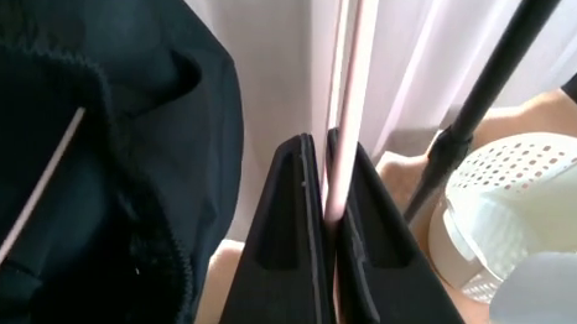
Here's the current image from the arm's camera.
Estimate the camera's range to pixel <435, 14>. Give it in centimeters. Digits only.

72.3

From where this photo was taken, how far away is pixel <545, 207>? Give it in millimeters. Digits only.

1141

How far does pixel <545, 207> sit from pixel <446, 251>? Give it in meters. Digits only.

0.377

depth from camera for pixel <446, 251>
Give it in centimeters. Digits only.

100.1

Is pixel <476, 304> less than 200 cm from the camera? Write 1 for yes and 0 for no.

1

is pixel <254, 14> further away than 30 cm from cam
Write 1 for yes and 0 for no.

1

